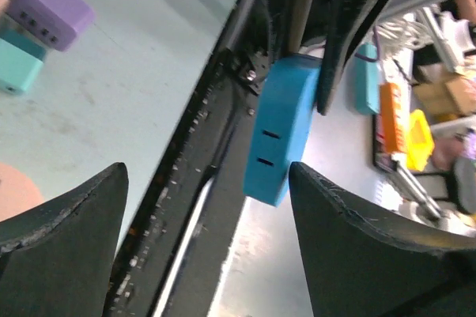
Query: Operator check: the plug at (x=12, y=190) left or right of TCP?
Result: left
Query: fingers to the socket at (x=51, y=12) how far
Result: approximately 226 millimetres
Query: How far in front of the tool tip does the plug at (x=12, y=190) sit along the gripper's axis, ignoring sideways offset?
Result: approximately 49 millimetres
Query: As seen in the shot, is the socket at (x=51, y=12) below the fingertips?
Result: no
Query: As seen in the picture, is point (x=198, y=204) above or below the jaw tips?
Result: below
